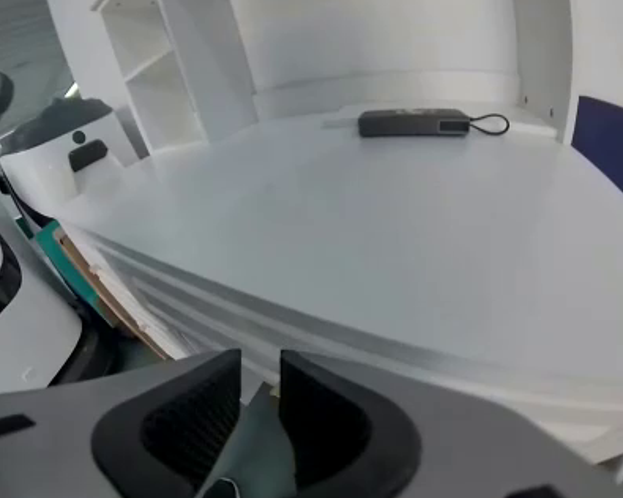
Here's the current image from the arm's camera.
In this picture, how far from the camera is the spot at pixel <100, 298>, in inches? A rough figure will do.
Close to 27 in.
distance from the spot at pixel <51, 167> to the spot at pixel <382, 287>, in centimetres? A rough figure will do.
approx 104 cm
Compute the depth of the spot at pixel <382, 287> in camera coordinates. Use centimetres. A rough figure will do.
Somewhere near 13 cm.
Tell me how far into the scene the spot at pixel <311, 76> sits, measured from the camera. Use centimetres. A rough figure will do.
Looks like 55 cm.
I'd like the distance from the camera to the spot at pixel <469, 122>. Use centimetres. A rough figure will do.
Roughly 29 cm.
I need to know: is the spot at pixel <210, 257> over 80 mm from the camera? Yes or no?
Yes
